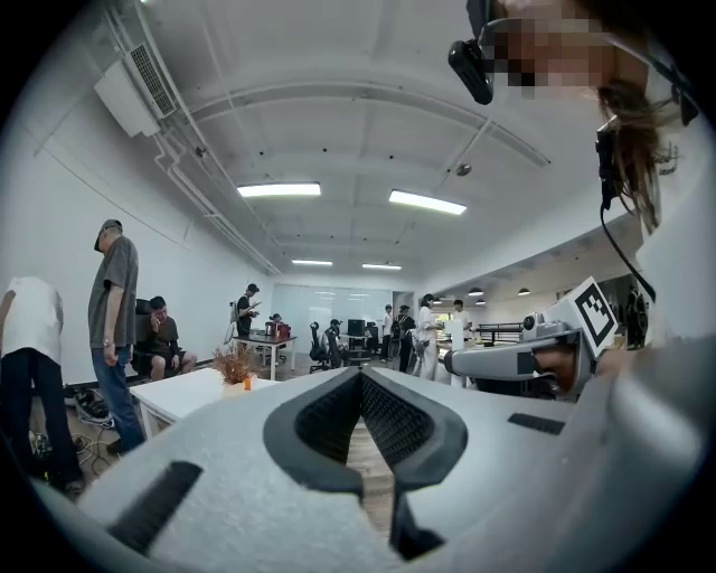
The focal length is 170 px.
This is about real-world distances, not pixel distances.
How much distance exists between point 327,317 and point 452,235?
16.255 feet

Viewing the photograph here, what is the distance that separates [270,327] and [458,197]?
4.994 metres

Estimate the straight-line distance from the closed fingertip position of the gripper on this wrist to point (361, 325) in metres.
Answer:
5.111

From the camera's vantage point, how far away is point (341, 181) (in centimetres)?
305.7

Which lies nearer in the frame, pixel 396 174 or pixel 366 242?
pixel 396 174

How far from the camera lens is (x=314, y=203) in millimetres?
3702

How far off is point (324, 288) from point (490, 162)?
229.26 inches

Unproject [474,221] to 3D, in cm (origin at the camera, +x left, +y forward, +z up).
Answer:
(-310.6, 379.7, 169.2)

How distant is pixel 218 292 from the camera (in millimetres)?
3260

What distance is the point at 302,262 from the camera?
5.325 meters

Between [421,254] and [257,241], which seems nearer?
[257,241]

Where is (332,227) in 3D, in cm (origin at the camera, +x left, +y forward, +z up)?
(71.9, 477.9, 167.6)

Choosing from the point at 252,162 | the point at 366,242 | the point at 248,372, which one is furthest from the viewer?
the point at 366,242

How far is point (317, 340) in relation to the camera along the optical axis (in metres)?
3.498

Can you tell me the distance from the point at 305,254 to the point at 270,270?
1.439 metres

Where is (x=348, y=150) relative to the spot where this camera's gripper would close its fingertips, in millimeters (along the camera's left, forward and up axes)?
(153, 2222, 2247)

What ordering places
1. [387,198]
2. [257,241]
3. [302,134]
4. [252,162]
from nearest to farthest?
[302,134]
[252,162]
[387,198]
[257,241]

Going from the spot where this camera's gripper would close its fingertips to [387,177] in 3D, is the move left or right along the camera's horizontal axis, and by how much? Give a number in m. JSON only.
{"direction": "right", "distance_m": 0.568}

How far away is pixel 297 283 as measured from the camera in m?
6.161

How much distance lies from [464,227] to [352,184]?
3.337 m

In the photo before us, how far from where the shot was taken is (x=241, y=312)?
2.739 metres

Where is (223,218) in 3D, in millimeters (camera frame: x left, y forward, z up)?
(2434, 2484, 1202)

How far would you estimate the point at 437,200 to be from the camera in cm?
219.0

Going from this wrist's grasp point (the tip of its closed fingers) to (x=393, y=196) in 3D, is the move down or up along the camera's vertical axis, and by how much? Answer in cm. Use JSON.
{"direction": "up", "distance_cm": 130.0}

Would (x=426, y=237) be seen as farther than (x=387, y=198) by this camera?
Yes

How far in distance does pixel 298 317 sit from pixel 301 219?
336.1 cm

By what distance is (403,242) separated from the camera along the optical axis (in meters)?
5.459
